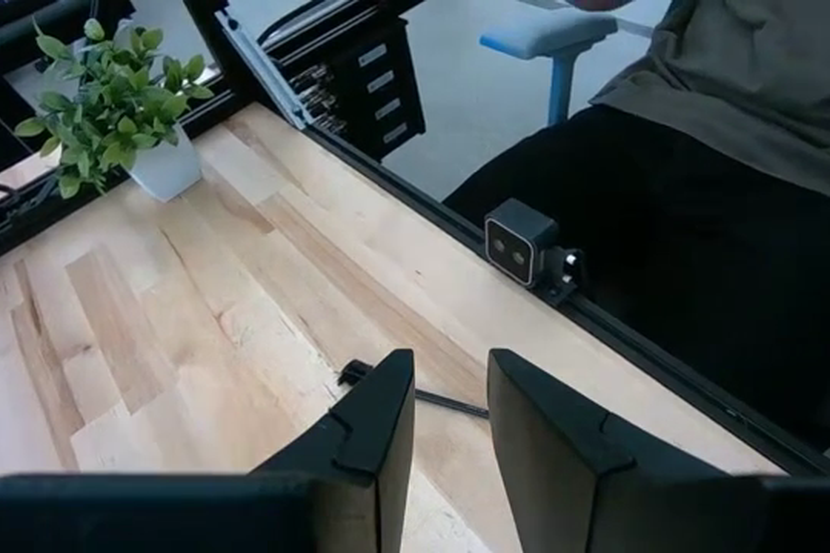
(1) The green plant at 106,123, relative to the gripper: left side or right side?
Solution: Measured against the claw, the green plant at 106,123 lies left.
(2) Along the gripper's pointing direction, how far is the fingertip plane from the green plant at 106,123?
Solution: In the pointing direction, the distance still to close between the jaws and the green plant at 106,123 is 35.2 centimeters.
